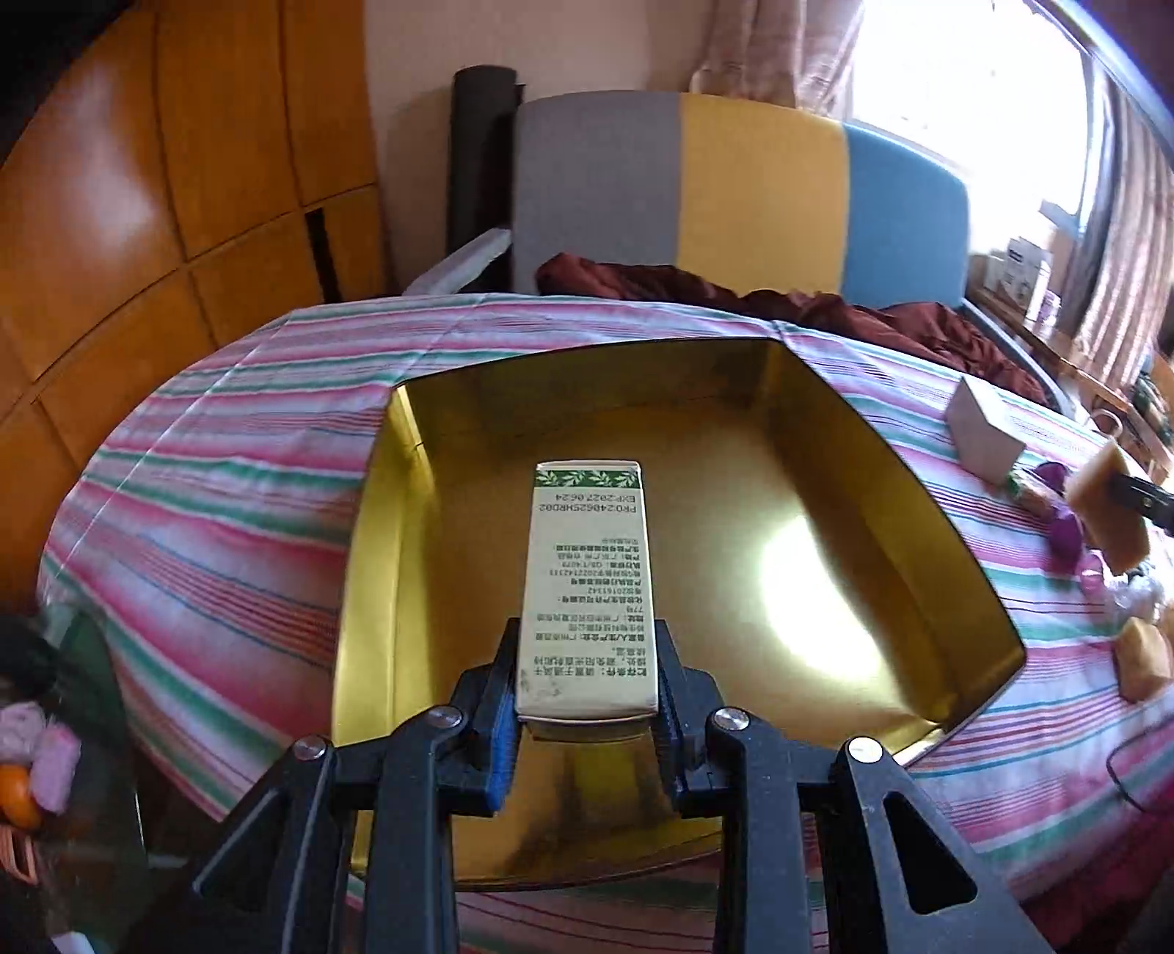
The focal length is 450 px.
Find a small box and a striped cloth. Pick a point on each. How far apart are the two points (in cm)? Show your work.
Small box: pixel (588, 637), depth: about 9.3 cm
Striped cloth: pixel (205, 528), depth: about 24.9 cm
Gap in the image plane: about 28.4 cm
Depth gap = 24.9 - 9.3 = 15.6 cm
Straight-line distance = sqrt(gap in the image plane^2 + depth gap^2) = sqrt(28.4^2 + 15.6^2) = 32.4 cm
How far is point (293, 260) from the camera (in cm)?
76.2
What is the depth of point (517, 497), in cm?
25.8
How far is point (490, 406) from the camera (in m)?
0.292
